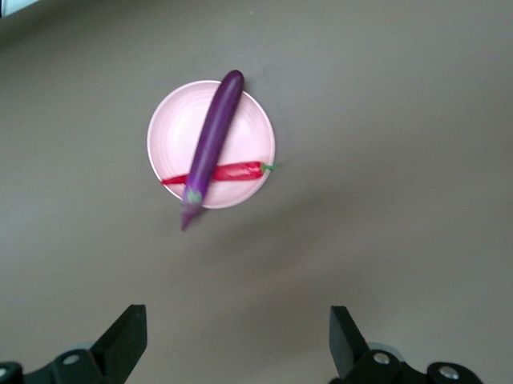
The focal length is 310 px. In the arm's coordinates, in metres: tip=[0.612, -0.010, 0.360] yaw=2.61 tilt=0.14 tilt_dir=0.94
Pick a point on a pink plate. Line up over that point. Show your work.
Pink plate: pixel (179, 116)
Going straight down, the gripper lands at: (255, 185)
Error right in the image ≈ -0.117 m
Error up in the image ≈ 0.112 m
Image right, in the arm's axes = (cos(yaw), sin(yaw)) = (cos(2.61), sin(2.61)) = (-0.862, 0.507)
Image up, in the arm's axes = (-sin(yaw), cos(yaw)) = (-0.507, -0.862)
Move = error right × image right + error up × image up = -0.117 × (-0.862, 0.507) + 0.112 × (-0.507, -0.862) = (0.044, -0.156) m
Goal = tip + move = (0.612, -0.010) + (0.044, -0.156) = (0.656, -0.166) m
Distance to move = √(0.044² + (-0.156)²) = 0.162 m
Lined up before moving (within 0.02 m)? 0.162 ≥ 0.02, so no
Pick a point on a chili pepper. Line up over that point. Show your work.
Chili pepper: pixel (252, 170)
Going straight down, the gripper lands at: (255, 185)
Error right in the image ≈ -0.004 m
Error up in the image ≈ 0.025 m
Image right, in the arm's axes = (cos(yaw), sin(yaw)) = (cos(2.61), sin(2.61)) = (-0.862, 0.507)
Image up, in the arm's axes = (-sin(yaw), cos(yaw)) = (-0.507, -0.862)
Move = error right × image right + error up × image up = -0.004 × (-0.862, 0.507) + 0.025 × (-0.507, -0.862) = (-0.009, -0.024) m
Goal = tip + move = (0.612, -0.010) + (-0.009, -0.024) = (0.603, -0.034) m
Distance to move = √((-0.009)² + (-0.024)²) = 0.026 m
Lined up before moving (within 0.02 m)? 0.026 ≥ 0.02, so no
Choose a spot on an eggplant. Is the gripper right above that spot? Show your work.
Eggplant: pixel (227, 96)
Going straight down, the gripper lands at: (255, 185)
Error right in the image ≈ -0.037 m
Error up in the image ≈ 0.138 m
Image right, in the arm's axes = (cos(yaw), sin(yaw)) = (cos(2.61), sin(2.61)) = (-0.862, 0.507)
Image up, in the arm's axes = (-sin(yaw), cos(yaw)) = (-0.507, -0.862)
Move = error right × image right + error up × image up = -0.037 × (-0.862, 0.507) + 0.138 × (-0.507, -0.862) = (-0.038, -0.138) m
Goal = tip + move = (0.612, -0.010) + (-0.038, -0.138) = (0.574, -0.148) m
Distance to move = √((-0.038)² + (-0.138)²) = 0.143 m
Lined up (within 0.02 m)? 0.143 ≥ 0.02, so no
